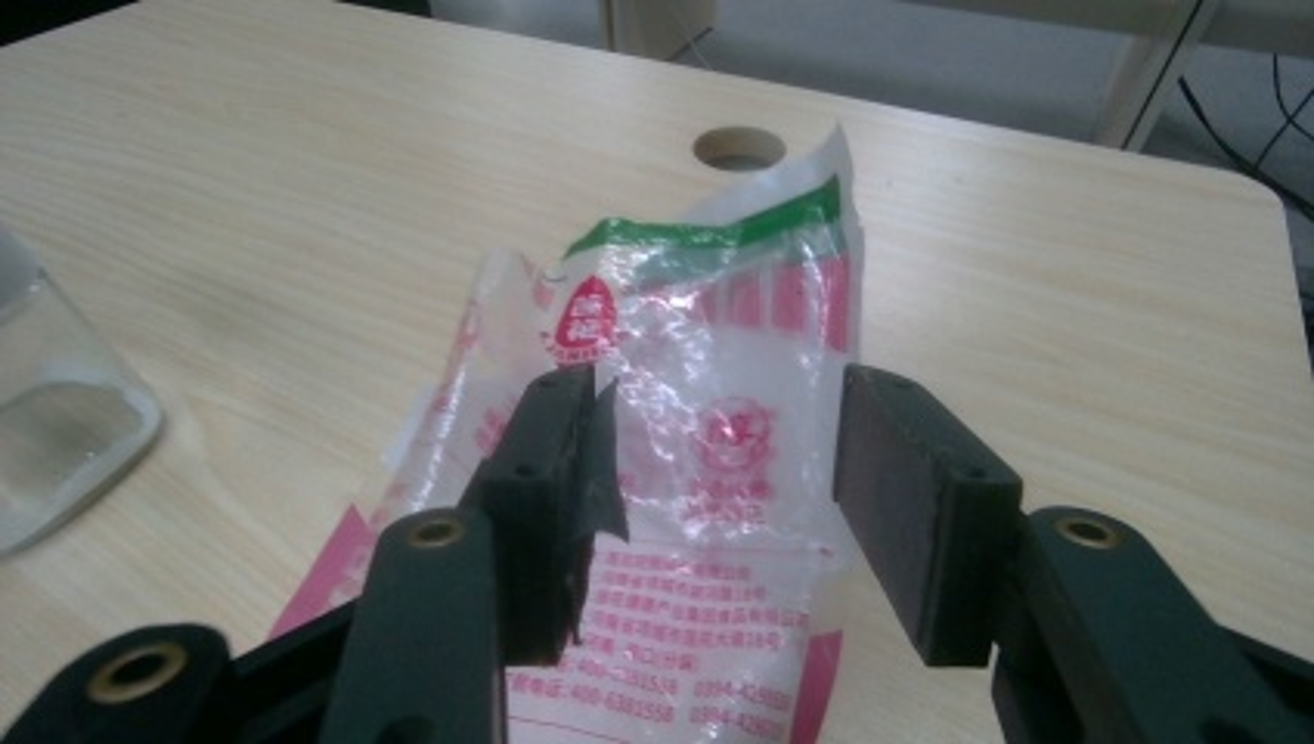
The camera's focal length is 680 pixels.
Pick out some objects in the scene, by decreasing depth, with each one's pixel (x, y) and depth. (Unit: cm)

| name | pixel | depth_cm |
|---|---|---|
| clear plastic container | [75, 416] | 20.7 |
| clear plastic bag | [726, 333] | 16.8 |

